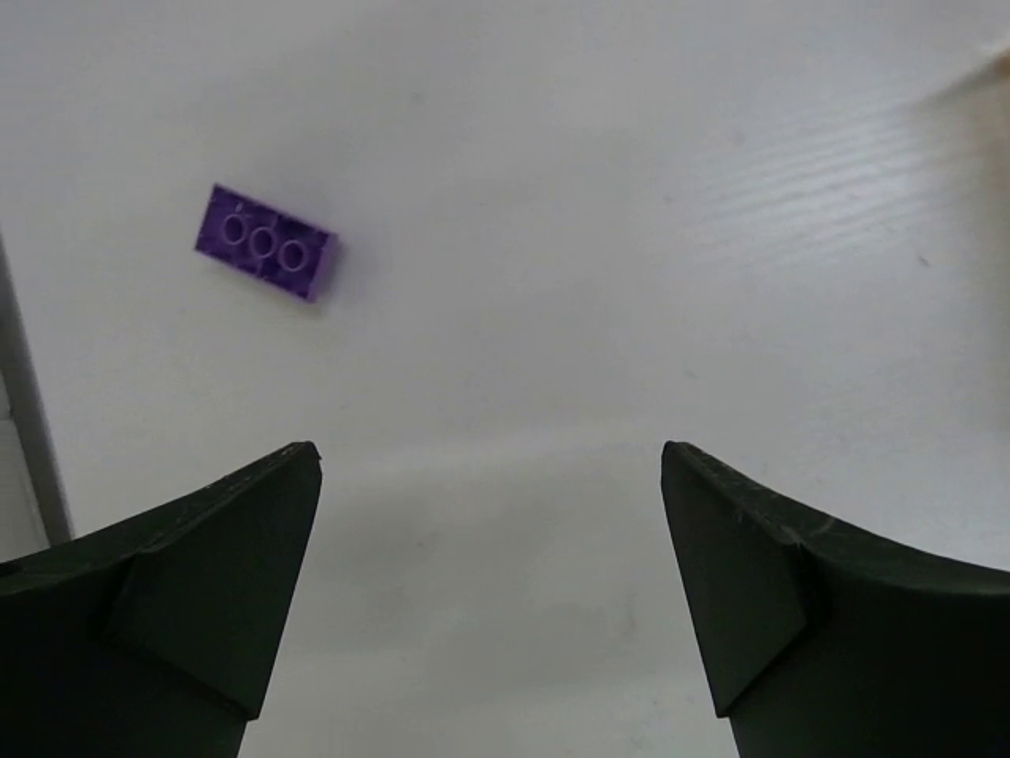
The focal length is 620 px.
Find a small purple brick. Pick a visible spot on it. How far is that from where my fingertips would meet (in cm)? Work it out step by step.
Where the fingertips would meet: at (485, 455), depth ≈ 14.9 cm
Small purple brick: at (246, 236), depth ≈ 26.5 cm
Forward = object depth - fingertip depth = 26.5 - 14.9 = 11.6 cm
Right of the fingertips ≈ -10.7 cm
Down from the fingertips ≈ -8.2 cm
Distance = √(forward² + right² + down²) = √(11.6² + (-10.7)² + (-8.2)²) = 17.8 cm
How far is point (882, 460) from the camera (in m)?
0.224
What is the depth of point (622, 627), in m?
0.254
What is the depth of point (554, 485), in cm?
25.7
